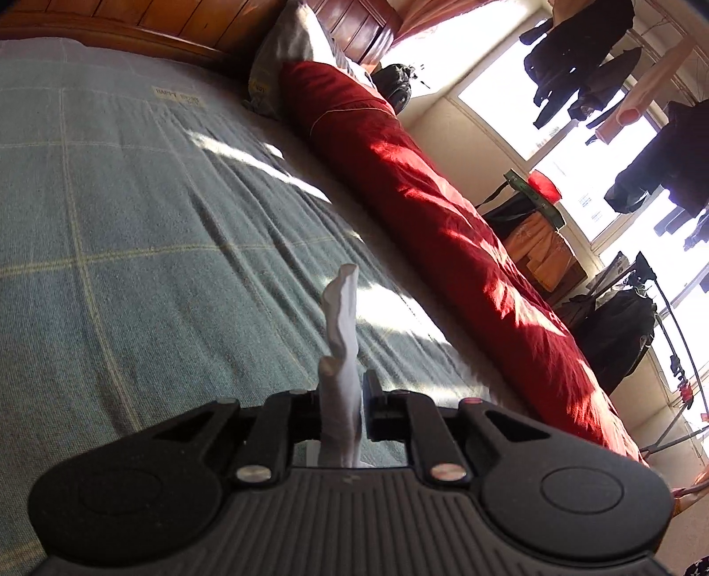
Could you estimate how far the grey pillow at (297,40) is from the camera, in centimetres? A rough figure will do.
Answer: Approx. 69 centimetres
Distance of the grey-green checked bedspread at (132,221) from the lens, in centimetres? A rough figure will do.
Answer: Approx. 23 centimetres
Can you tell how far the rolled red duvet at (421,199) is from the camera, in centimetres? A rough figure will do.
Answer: Approx. 65 centimetres
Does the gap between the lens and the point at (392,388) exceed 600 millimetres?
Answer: No
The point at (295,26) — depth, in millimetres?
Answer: Approx. 662 millimetres
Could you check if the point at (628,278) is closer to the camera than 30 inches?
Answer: No
